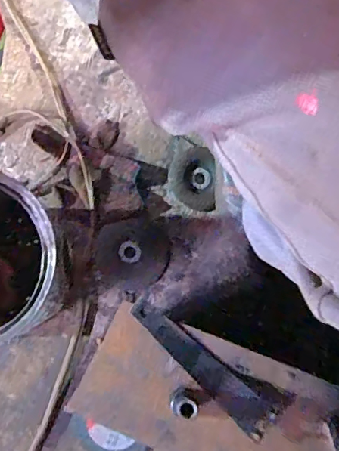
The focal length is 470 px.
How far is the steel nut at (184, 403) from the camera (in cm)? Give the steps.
Opposite edges: (184, 387), (184, 419)
Actual span: about 2.5 cm
Span in pixels = 419 - 387 = 32 px
Depth = focal length * actual span / span in pixels = 470 * 2.5 / 32 = 36.7 cm
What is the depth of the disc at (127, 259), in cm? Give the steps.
Opposite edges: (132, 217), (132, 293)
Actual span: about 10.0 cm
Span in pixels = 293 - 217 = 76 px
Depth = focal length * actual span / span in pixels = 470 * 10.0 / 76 = 61.8 cm
